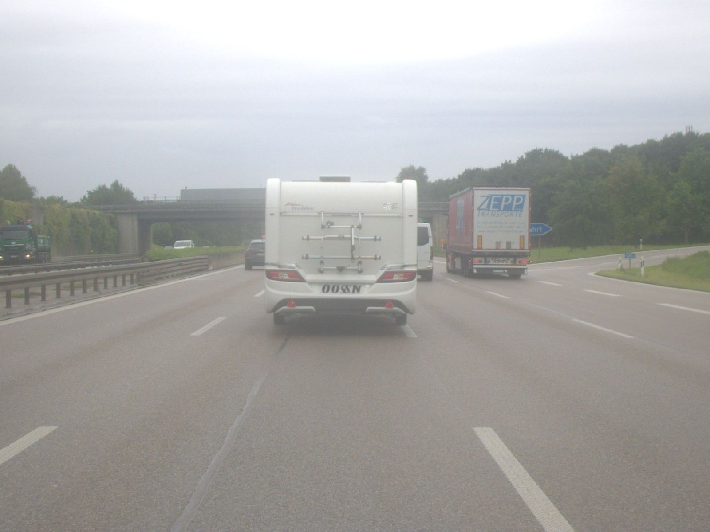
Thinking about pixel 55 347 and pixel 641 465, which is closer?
pixel 641 465

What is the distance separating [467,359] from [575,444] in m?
7.92

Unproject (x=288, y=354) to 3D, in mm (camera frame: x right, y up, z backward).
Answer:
(-879, -1170, -20200)

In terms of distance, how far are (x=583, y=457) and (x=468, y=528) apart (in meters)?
2.74

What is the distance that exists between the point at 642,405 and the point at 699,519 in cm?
596

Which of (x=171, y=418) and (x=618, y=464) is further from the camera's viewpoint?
(x=171, y=418)

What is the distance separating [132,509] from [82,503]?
36 centimetres

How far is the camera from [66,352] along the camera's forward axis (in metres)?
20.0

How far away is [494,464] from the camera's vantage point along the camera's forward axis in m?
10.4

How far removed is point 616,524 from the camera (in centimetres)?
819

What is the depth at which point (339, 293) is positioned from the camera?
22940 mm

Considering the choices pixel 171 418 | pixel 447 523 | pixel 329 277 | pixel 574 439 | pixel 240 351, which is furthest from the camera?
pixel 329 277

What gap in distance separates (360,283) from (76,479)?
44.4ft

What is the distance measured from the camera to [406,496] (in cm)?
917

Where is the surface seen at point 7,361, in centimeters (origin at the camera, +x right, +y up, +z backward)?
(-421, -115, -1845)

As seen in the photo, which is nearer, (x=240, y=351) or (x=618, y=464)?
(x=618, y=464)

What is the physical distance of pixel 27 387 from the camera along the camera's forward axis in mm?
15480

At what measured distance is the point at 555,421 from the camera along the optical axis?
42.4 ft

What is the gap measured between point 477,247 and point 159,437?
57920mm

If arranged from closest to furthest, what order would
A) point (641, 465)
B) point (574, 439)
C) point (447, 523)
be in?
point (447, 523), point (641, 465), point (574, 439)

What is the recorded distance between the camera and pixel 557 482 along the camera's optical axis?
379 inches

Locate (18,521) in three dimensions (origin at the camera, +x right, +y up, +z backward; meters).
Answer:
(-1.81, -1.37, -8.19)

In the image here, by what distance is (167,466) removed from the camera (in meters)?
10.2
